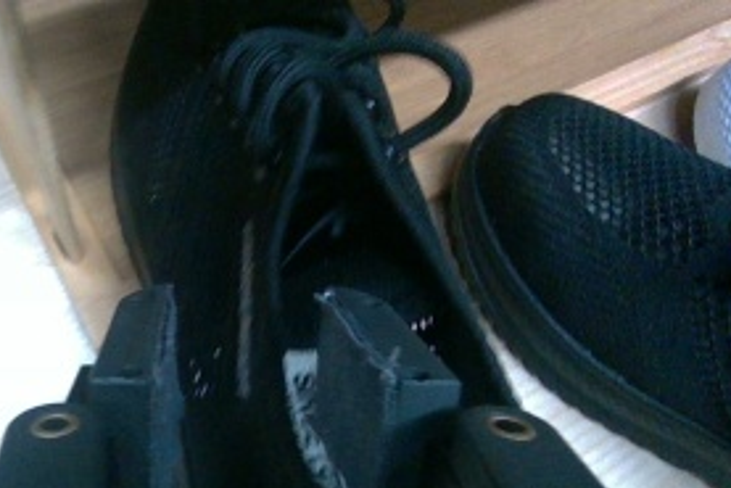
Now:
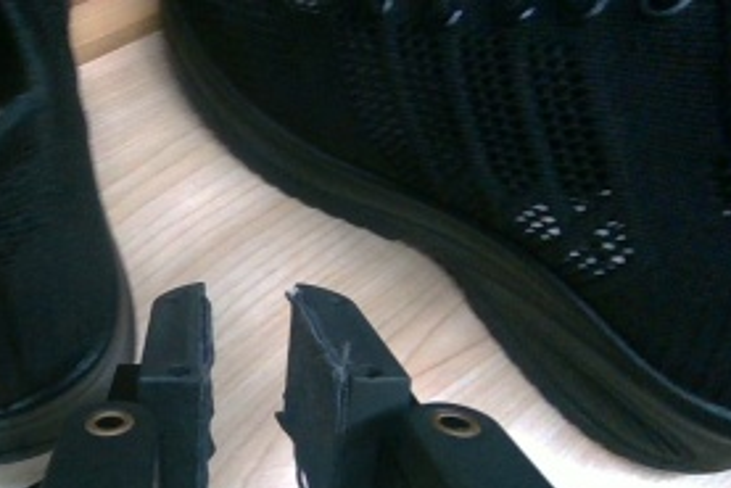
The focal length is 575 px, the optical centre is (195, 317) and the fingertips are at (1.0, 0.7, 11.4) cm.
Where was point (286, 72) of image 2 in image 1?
[612, 309]
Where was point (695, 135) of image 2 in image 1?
out of view
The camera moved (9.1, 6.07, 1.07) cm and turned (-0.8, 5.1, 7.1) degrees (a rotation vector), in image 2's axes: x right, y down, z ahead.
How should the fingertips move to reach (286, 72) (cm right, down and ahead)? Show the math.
Match in image 1: (612, 309)
Lens distortion: small
Without the rotation = (612, 309) rotated by (0.8, -5.1, -7.1) degrees = (535, 256)
Shift in x = 535 - 286 = 249 px
Pixels from centre = 535 - 195 = 340 px
Depth = (focal length * move right - pixels from centre * move ahead) / shift = (575 * 9.1 - 340 * 1.07) / 249 = (5232.5 - 363.8) / 249 = 4868.7 / 249 = 19.6 cm
Right of the camera = (x - centre x) * depth / focal length = (286 - 195) * 19.6 / 575 = 3.1 cm
Down from the camera = (y - centre y) * depth / focal length = (72 - 317) * 19.6 / 575 = -8.4 cm
From the fingertips = (right, down, depth) - fingertips = (3.1, -8.4, 19.6) - (1.0, 0.7, 11.4) = (2.1, -9.1, 8.2) cm
Would closing now pinch that exact spot? no
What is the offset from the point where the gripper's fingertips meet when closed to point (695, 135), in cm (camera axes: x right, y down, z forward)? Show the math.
Match in image 1: out of view, so can't triangulate
Depth: about 13.3 cm
Right of the camera: about 11.7 cm
Down from the camera: about -4.3 cm
From the fingertips = (right, down, depth) - fingertips = (11.7, -4.3, 13.3) - (1.0, 0.7, 11.4) = (10.7, -5.0, 1.9) cm
Would closing now pinch that exact spot? no
